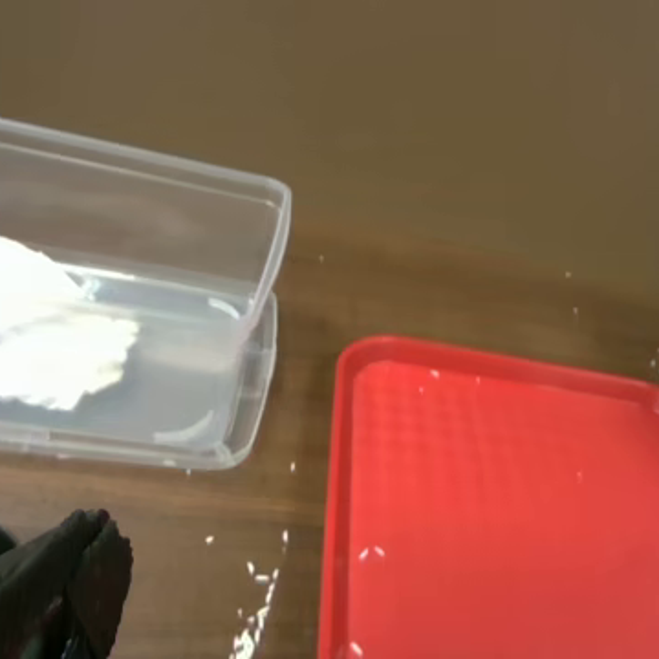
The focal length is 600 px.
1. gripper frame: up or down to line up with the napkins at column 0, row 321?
To aim directly at the napkins at column 0, row 321, the end effector must shift, in its own frame, down.
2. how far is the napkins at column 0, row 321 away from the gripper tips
It's 0.341 m.
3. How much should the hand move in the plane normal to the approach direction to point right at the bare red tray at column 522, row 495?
The gripper should go 0.070 m right and 0.188 m down.
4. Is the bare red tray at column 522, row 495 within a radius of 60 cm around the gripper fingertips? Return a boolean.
True
